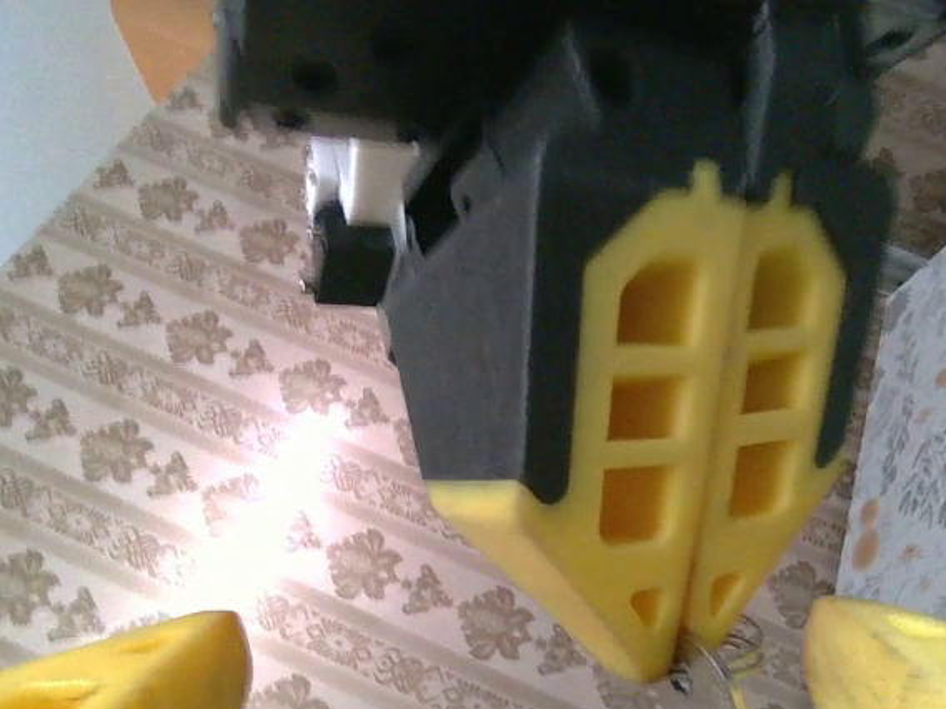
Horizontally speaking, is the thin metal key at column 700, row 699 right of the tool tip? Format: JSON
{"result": true}
